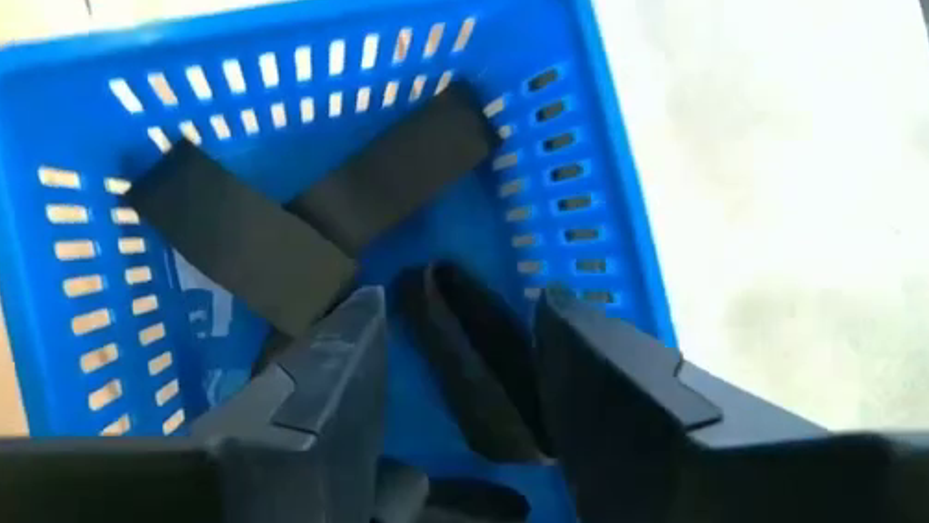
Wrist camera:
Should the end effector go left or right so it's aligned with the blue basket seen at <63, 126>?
Aligning the TCP with the blue basket seen at <63, 126> requires a shift to the left.
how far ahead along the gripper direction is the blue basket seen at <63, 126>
In the pointing direction, the distance still to close between the jaws and the blue basket seen at <63, 126> is 1.4 cm.
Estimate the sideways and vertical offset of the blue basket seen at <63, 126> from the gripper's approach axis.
The in-plane displacement from the gripper axis to the blue basket seen at <63, 126> amounts to 7.6 cm to the left and 3.1 cm up.
